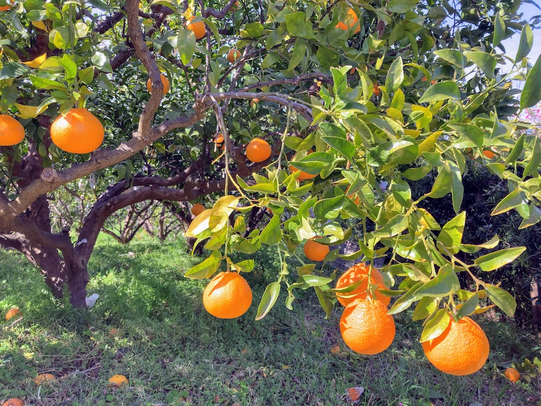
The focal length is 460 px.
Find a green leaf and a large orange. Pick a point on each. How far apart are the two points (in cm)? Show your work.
Green leaf: at (498, 258), depth: about 58.9 cm
Large orange: at (459, 348), depth: about 62.2 cm
Difference across the image: about 13.1 cm
Depth difference = 62.2 - 58.9 = 3.3 cm
Distance = sqrt(difference across the image^2 + depth difference^2) = sqrt(13.1^2 + 3.3^2) = 13.5 cm
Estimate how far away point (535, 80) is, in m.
0.565
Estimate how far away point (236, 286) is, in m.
0.798
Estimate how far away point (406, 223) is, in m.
0.594
